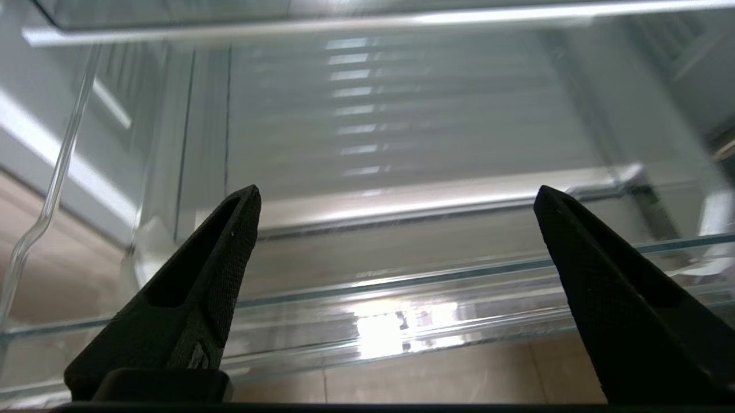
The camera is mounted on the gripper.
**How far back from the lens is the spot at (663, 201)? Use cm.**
About 34.3 cm.

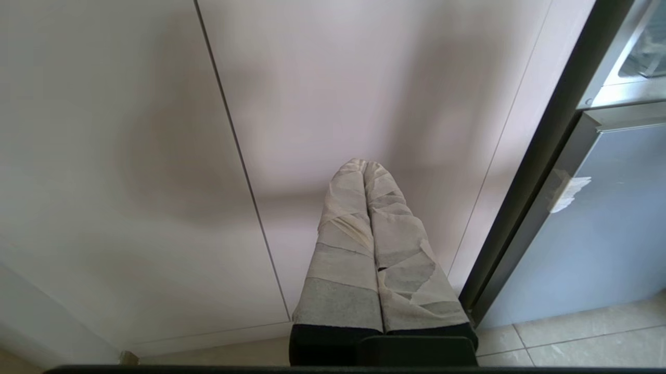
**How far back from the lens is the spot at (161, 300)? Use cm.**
About 86.5 cm.

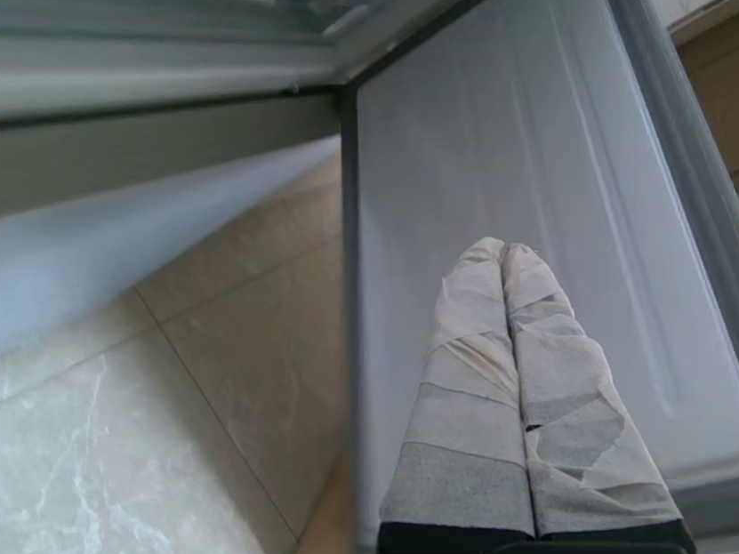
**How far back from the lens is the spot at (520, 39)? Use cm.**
About 58.0 cm.

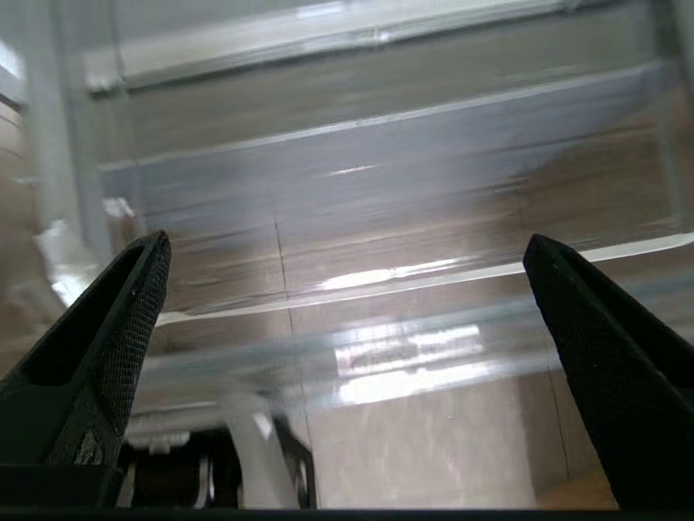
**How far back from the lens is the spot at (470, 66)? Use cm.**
About 39.8 cm.

